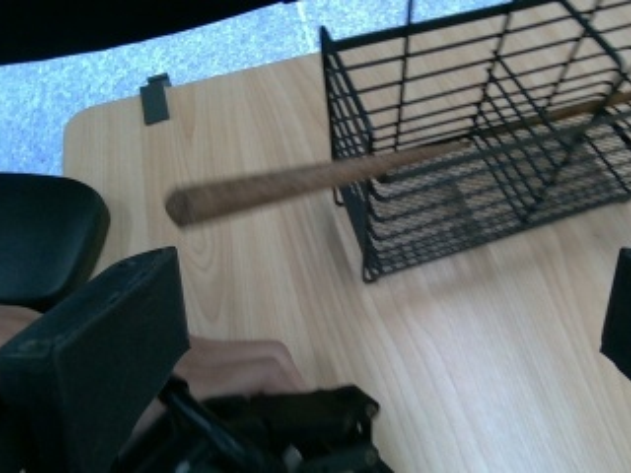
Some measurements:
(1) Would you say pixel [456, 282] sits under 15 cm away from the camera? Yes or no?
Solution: no
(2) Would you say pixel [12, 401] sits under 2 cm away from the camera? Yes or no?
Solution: no
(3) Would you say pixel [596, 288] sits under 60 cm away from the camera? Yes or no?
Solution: yes
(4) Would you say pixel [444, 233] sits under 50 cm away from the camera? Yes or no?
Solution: yes
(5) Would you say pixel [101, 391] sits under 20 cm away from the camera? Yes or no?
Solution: yes
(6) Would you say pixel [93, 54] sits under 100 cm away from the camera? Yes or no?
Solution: no
